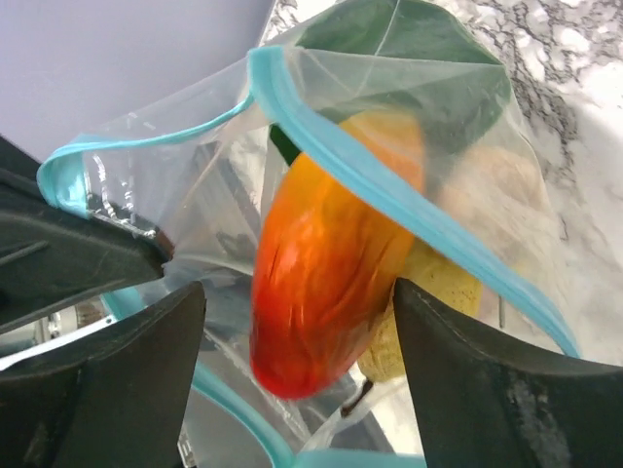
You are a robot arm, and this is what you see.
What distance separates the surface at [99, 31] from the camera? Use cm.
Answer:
43.6 centimeters from the camera.
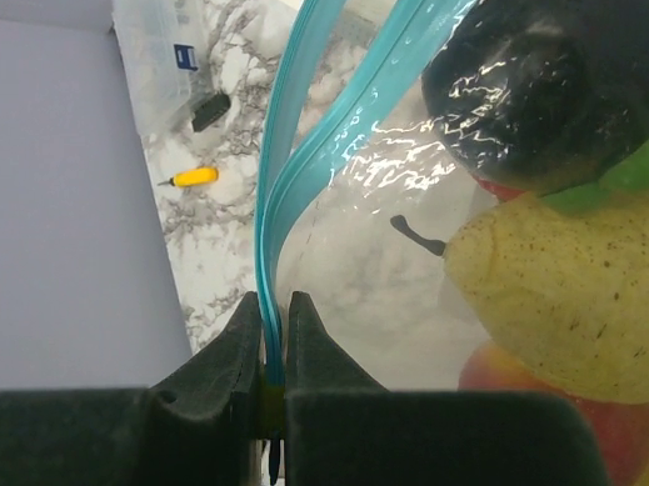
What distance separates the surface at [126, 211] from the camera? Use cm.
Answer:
73.2 centimeters from the camera.
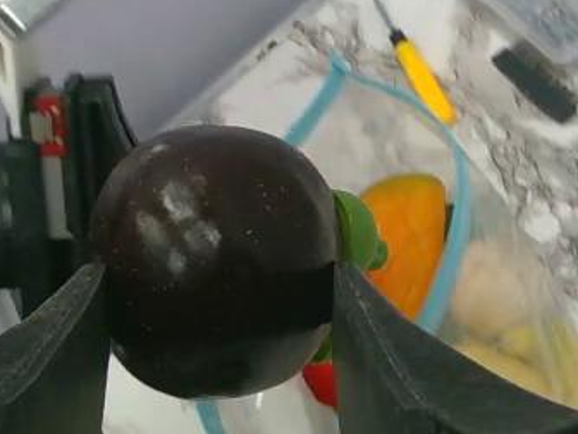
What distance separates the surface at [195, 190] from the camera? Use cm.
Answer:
13.1 centimeters from the camera.
